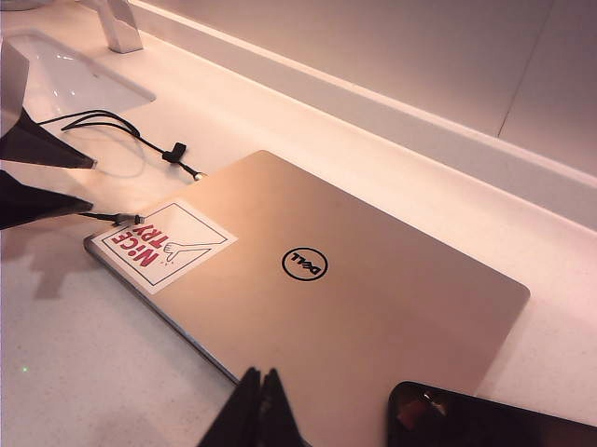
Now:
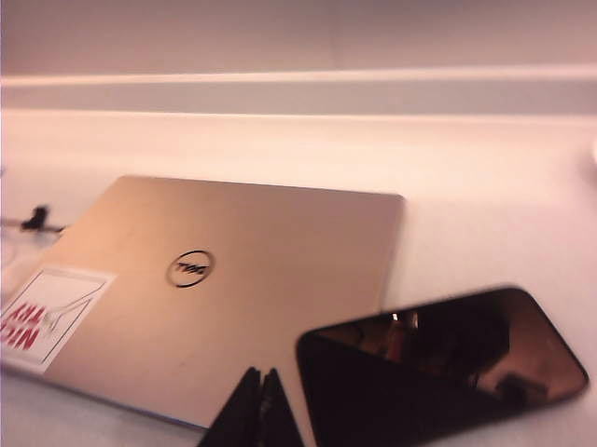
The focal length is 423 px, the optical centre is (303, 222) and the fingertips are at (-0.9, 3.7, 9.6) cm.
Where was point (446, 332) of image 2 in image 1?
out of view
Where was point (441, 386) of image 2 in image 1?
out of view
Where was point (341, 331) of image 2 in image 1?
[447, 402]
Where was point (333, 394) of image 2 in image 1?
out of view
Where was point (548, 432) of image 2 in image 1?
out of view
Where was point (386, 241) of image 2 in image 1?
[502, 328]
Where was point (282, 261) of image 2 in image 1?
[392, 299]
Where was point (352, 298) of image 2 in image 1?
[453, 369]
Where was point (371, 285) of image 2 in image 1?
[478, 366]
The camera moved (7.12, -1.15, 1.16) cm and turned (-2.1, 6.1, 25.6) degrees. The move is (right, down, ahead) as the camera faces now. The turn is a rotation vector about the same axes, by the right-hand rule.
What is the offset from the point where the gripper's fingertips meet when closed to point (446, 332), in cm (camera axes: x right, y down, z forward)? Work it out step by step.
In image 1: out of view, so can't triangulate
Depth ≈ 28.2 cm
Right of the camera = (x - centre x) × depth / focal length = (446 - 303) × 28.2 / 423 = 9.5 cm
Down from the camera = (y - centre y) × depth / focal length = (332 - 222) × 28.2 / 423 = 7.3 cm
From the fingertips = (right, down, depth) - fingertips = (9.5, 7.3, 28.2) - (-0.9, 3.7, 9.6) = (10.4, 3.6, 18.6) cm
Between the fingers? no
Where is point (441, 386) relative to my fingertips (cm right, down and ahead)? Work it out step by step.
In image 1: out of view, so can't triangulate
Depth ≈ 26.0 cm
Right of the camera = (x - centre x) × depth / focal length = (441 - 303) × 26.0 / 423 = 8.5 cm
Down from the camera = (y - centre y) × depth / focal length = (386 - 222) × 26.0 / 423 = 10.1 cm
From the fingertips = (right, down, depth) - fingertips = (8.5, 10.1, 26.0) - (-0.9, 3.7, 9.6) = (9.4, 6.4, 16.4) cm
Between the fingers? no
